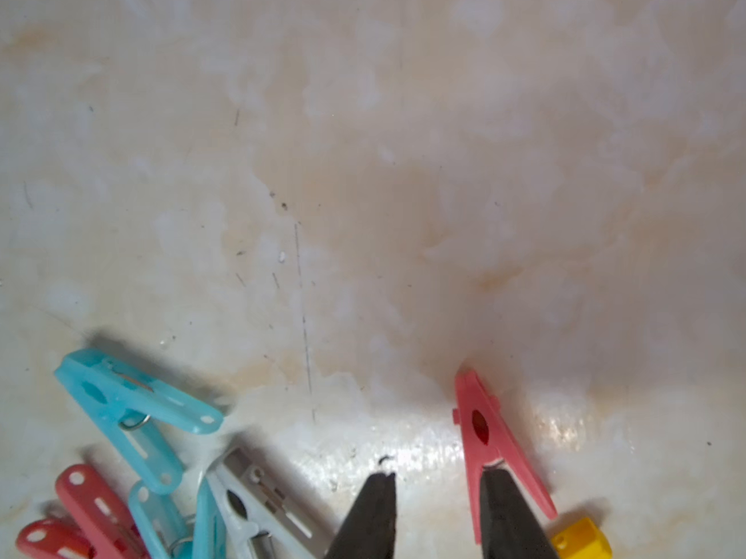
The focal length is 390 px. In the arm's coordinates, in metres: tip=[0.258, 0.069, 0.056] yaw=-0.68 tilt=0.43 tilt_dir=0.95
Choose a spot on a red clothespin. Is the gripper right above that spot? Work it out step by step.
Red clothespin: pixel (489, 442)
Going straight down, the gripper lands at: (447, 428)
Offset right in the picture: about 0.014 m
Offset up in the picture: about 0.000 m
Picture right, in the arm's axes = (cos(yaw), sin(yaw)) = (cos(-0.68), sin(-0.68)) = (0.778, -0.629)
Picture up, in the arm's axes = (-sin(yaw), cos(yaw)) = (0.629, 0.778)
Move = offset right * picture right + offset up * picture up = 0.014 * (0.778, -0.629) + 0.000 * (0.629, 0.778) = (0.011, -0.009) m
Goal = tip + move = (0.258, 0.069) + (0.011, -0.009) = (0.269, 0.060) m
Distance to move = sqrt(0.011^2 + (-0.009)^2) = 0.014 m
Lined up (within 0.02 m)? 0.014 < 0.02, so yes
